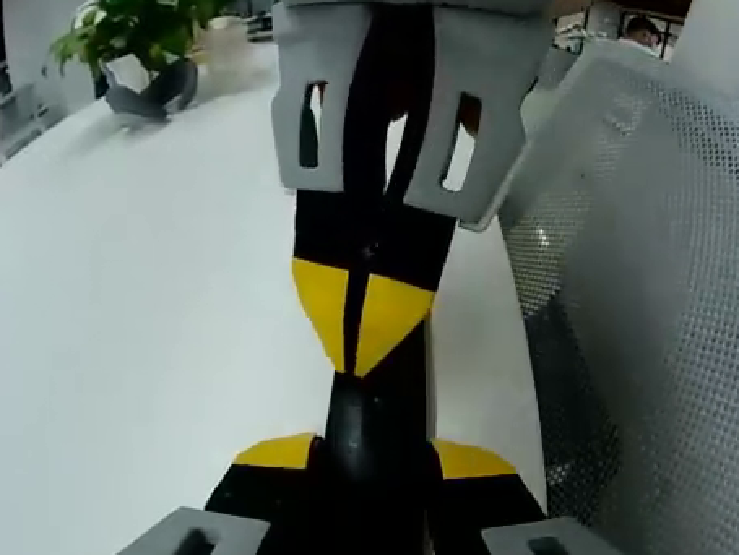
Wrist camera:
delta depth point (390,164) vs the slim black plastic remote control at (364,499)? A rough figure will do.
192 mm
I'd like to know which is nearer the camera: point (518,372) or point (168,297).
point (518,372)
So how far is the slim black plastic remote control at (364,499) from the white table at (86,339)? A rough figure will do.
182 mm
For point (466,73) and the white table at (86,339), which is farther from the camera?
the white table at (86,339)
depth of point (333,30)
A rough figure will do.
79 mm
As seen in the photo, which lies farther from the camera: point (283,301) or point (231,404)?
point (283,301)
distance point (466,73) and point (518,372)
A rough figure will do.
131 mm
